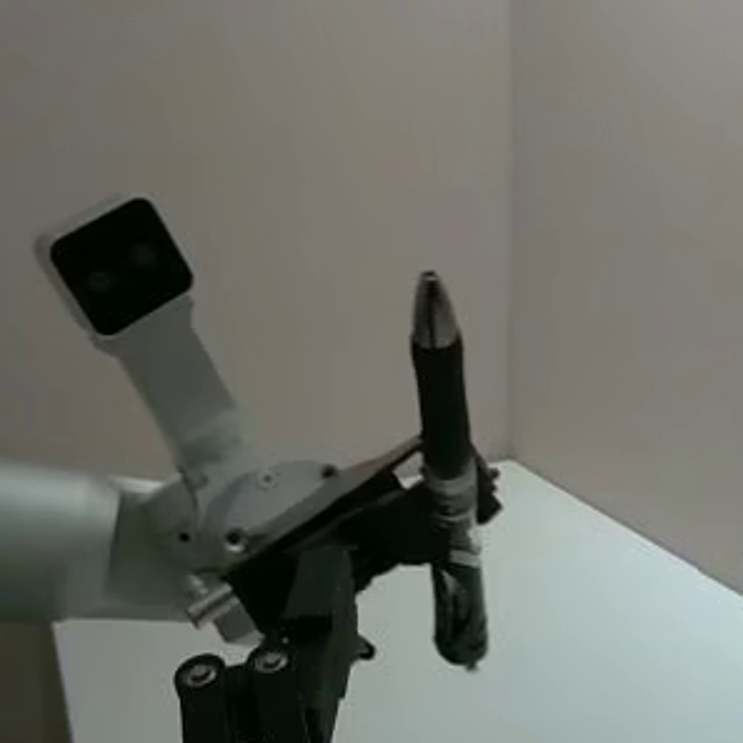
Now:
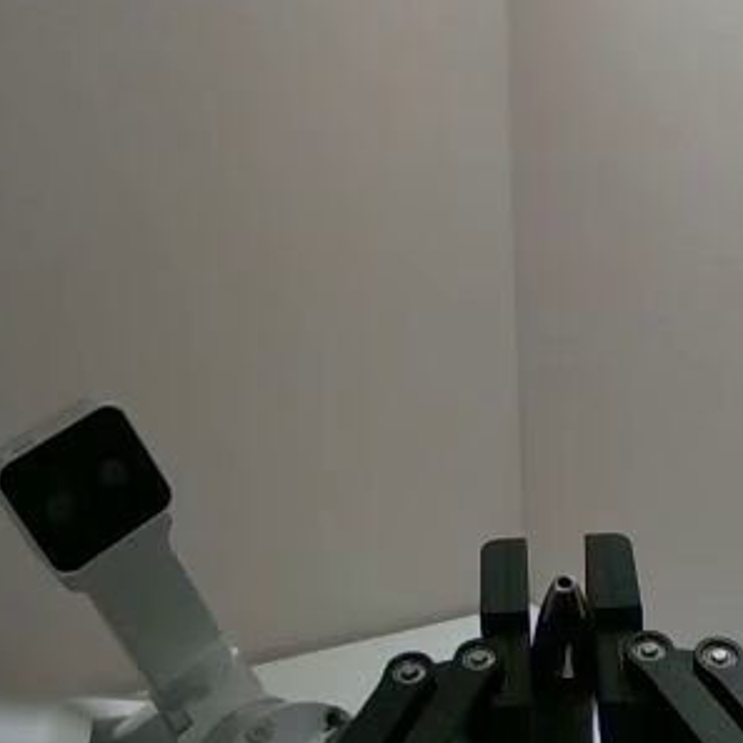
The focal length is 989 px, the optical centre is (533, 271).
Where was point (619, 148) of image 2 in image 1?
[606, 23]
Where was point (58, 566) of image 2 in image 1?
[98, 330]
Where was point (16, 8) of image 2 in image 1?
out of view
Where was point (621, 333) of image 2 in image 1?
[602, 202]
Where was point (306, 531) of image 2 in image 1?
[302, 379]
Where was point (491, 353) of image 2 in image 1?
[479, 221]
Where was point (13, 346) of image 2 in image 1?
[28, 192]
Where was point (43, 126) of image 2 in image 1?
out of view
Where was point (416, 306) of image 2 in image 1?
[409, 172]
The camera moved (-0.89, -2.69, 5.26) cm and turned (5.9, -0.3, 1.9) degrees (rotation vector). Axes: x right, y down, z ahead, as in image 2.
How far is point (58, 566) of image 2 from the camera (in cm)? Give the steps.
Same point in image 1: (98, 330)
Lens distortion: small
Corrected for the turn = (98, 330) rotated by (-5.9, 0.3, -1.9) degrees = (103, 447)
Disparity in y = 447 - 566 = -119 px
Pixels from centre = 447 - 271 = 176 px
Depth = (focal length * move down - pixels from centre * move ahead) / disparity = (989 * (-2.69) - 176 * 5.26) / (-119) = (-2660.41 - 925.76) / (-119) = -3586.17 / (-119) = 30.1 cm
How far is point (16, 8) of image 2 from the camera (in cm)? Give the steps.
Same point in image 1: out of view, so can't triangulate
Estimated depth: about 75.0 cm
